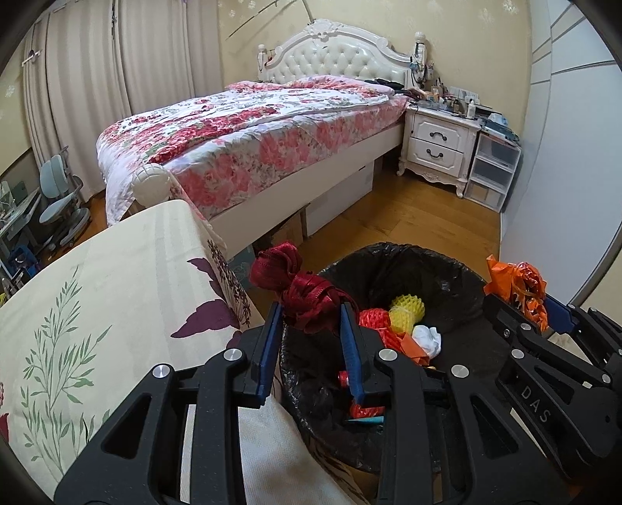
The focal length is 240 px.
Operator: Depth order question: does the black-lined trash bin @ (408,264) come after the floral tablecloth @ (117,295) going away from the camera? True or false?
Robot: true
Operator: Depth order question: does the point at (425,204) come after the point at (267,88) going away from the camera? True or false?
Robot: false
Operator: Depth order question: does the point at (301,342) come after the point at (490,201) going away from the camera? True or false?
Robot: false
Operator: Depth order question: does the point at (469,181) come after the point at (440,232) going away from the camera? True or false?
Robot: true
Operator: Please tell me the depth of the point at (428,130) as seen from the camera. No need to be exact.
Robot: approximately 1.3 meters
